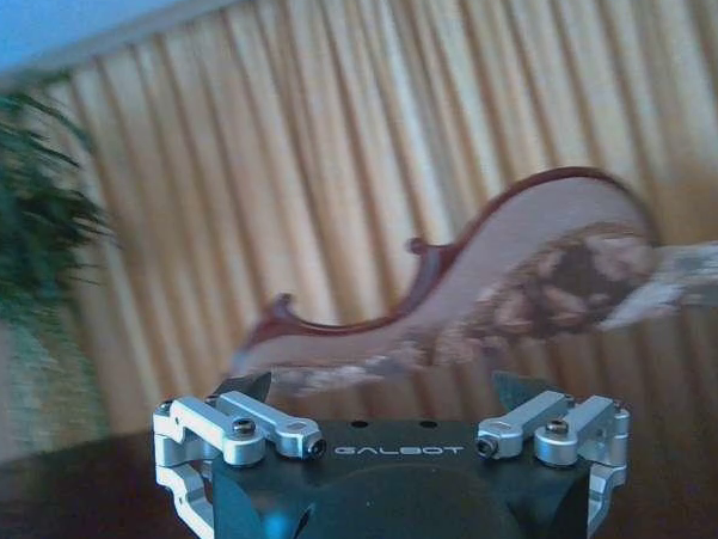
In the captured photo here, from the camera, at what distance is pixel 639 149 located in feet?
6.941

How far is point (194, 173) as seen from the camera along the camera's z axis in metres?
2.442

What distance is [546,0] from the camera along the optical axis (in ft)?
7.034

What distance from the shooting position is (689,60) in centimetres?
204.4

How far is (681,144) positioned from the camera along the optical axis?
2111mm

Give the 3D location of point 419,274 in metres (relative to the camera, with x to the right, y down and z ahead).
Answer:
(0.231, 0.018, 1.775)

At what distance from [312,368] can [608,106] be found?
1.768m

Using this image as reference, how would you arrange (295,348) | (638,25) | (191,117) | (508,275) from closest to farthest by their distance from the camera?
(508,275)
(295,348)
(638,25)
(191,117)

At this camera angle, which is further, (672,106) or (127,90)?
(127,90)

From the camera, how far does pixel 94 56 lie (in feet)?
8.125

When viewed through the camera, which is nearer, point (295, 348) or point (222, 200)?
point (295, 348)

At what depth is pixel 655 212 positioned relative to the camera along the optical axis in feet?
6.905

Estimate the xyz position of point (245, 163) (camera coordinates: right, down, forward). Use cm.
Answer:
(-58.1, -54.5, 240.2)

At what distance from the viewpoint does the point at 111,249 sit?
2.531 m

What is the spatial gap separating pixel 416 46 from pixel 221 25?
0.994m

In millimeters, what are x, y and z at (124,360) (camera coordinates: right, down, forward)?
(-1294, 503, 2574)

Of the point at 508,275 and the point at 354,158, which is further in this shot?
the point at 354,158

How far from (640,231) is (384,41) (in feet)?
4.708

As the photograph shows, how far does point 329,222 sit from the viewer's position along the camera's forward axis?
2.364 m

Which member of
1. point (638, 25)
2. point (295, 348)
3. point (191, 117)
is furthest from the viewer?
point (191, 117)

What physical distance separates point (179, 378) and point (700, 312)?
92.32 inches

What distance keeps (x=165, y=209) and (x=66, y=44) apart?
880 millimetres

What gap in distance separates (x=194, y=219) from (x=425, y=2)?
157.3 centimetres
